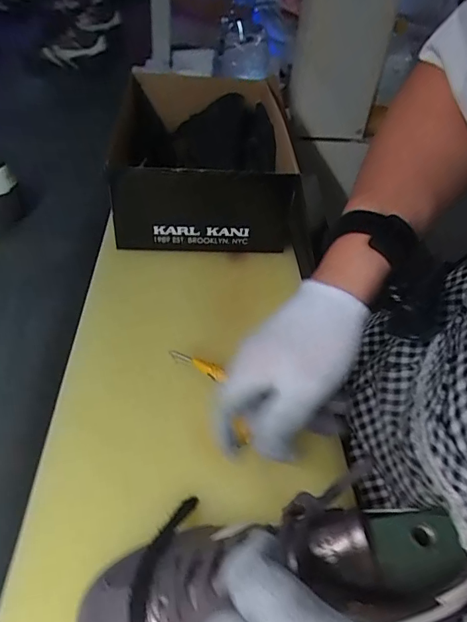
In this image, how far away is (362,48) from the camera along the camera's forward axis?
0.956 meters

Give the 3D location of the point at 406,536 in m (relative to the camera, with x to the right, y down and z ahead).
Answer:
(0.103, 0.134, 0.269)

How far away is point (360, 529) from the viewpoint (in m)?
0.259

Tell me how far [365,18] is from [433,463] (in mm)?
943

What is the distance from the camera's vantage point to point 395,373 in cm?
36.9

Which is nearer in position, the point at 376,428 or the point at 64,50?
the point at 376,428

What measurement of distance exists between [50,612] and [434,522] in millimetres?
261

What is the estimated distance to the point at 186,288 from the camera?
655mm

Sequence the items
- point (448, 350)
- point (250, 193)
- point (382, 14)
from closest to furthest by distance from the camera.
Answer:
1. point (448, 350)
2. point (250, 193)
3. point (382, 14)

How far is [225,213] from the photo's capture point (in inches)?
22.66

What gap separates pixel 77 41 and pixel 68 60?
0.366 ft

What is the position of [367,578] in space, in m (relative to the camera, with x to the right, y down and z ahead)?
(0.076, 0.152, 0.256)

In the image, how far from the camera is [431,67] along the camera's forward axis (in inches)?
14.22

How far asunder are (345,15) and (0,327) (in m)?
0.839

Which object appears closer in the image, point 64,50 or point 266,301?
point 266,301

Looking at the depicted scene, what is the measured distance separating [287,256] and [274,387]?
14.38 inches

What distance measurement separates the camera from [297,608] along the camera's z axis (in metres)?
0.172

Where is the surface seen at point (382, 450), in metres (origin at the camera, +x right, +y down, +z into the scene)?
(0.120, 0.112, 0.363)

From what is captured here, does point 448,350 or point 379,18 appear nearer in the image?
point 448,350

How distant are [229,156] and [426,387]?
0.489 metres

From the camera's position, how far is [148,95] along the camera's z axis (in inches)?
30.96

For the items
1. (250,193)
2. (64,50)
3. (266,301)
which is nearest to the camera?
(250,193)

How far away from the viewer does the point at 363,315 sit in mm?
300
